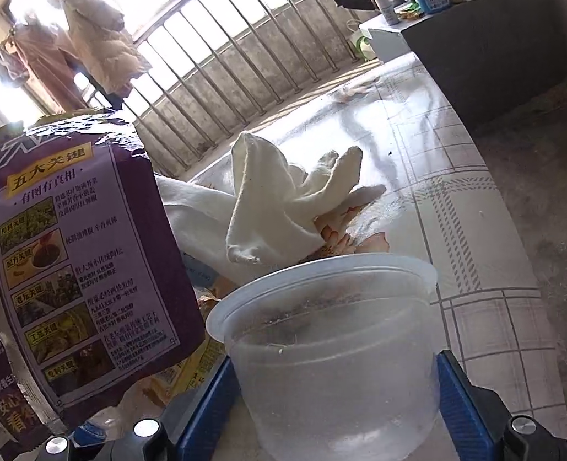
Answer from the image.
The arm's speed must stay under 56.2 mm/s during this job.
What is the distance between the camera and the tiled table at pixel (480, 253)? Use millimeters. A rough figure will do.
166
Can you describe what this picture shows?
A clear plastic tub sits between gripper fingers above a pale surface with a tile pattern, with a purple package and a crumpled white item nearby and a railing behind.
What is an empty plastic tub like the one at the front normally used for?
It is normally used for holding food or drink.
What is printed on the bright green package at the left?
The package is purple, with text and small pictures.
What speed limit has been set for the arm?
56.2 mm/s
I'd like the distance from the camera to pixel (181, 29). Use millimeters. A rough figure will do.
1955
